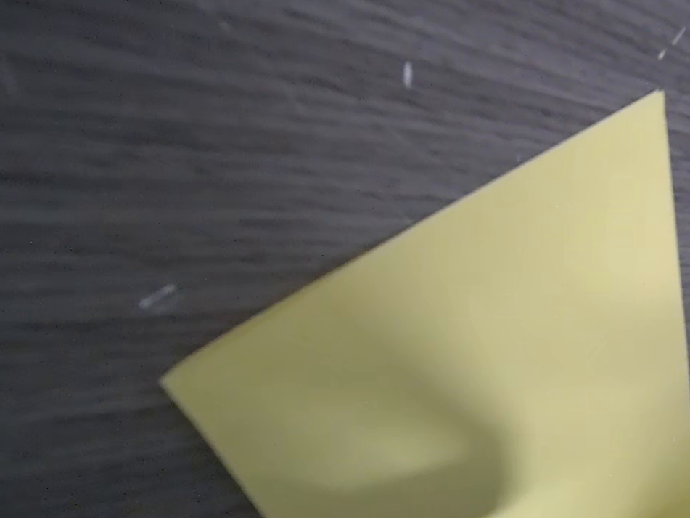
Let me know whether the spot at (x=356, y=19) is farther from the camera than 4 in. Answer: No
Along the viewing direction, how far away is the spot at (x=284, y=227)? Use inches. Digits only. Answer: 2.8
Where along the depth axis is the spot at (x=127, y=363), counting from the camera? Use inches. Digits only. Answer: 2.7
